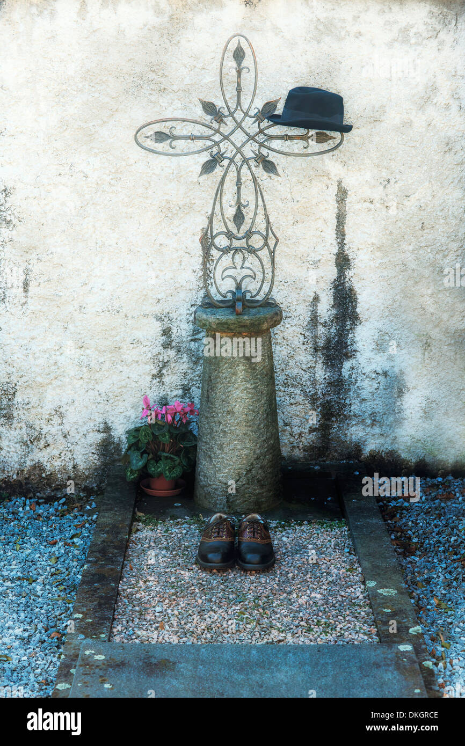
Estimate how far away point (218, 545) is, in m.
3.86
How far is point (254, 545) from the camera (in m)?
3.82
